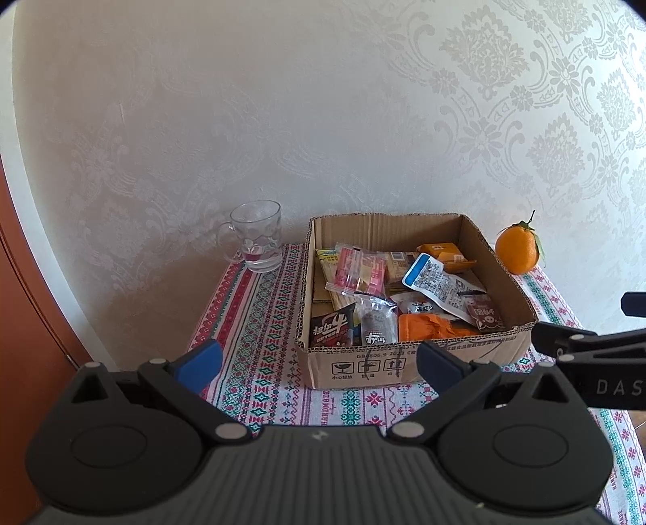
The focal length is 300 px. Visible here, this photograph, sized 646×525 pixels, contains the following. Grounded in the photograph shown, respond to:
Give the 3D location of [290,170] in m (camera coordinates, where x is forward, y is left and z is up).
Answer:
(0.461, 0.047, 0.159)

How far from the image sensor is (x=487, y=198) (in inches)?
18.22

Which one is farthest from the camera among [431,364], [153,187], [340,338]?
[153,187]

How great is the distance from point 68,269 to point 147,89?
0.546 metres

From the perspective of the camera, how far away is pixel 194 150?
17.44 inches

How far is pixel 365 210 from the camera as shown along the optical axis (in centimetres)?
49.4

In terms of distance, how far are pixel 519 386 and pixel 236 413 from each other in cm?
27.3

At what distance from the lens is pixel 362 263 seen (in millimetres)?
386

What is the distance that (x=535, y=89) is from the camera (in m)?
0.338

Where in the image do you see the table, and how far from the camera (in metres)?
[258, 335], 0.363 metres

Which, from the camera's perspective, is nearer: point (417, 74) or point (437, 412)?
point (437, 412)

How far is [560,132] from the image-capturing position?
1.217ft

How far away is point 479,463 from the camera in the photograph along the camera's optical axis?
1.76 inches

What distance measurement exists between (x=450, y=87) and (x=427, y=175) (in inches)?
6.00

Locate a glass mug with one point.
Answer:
(258,238)

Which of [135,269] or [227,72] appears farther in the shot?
[135,269]

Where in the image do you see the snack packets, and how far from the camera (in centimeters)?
(403, 299), 36.4 centimeters

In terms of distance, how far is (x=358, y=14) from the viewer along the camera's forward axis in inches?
12.29

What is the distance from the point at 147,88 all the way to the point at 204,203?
0.784 ft

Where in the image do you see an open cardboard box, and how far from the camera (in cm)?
[408, 363], 26.5 cm

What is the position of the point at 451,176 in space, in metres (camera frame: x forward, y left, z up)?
(0.448, -0.218, 0.155)
